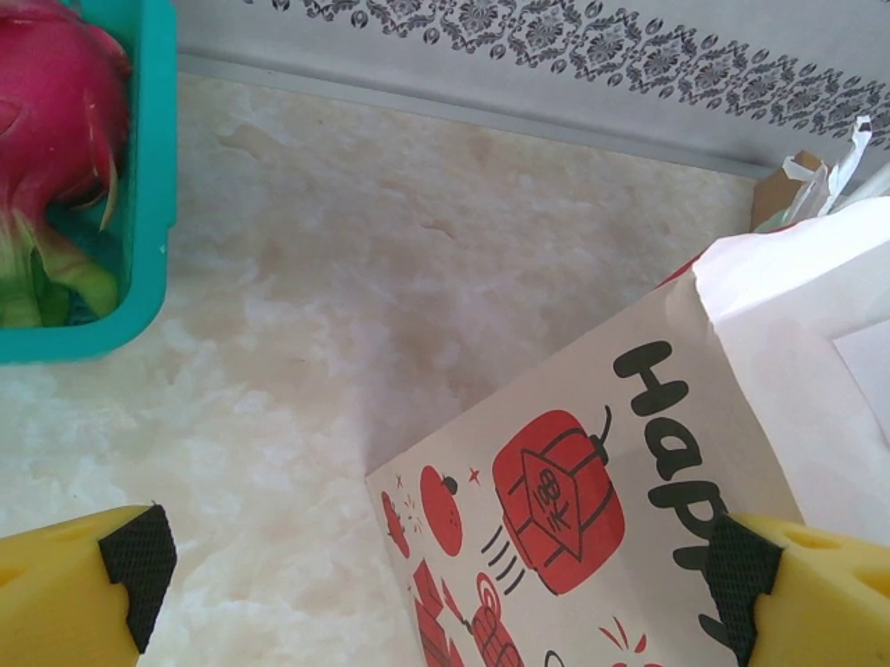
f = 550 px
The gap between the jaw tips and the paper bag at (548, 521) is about 77 mm.
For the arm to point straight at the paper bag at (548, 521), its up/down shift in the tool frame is 47 mm down.
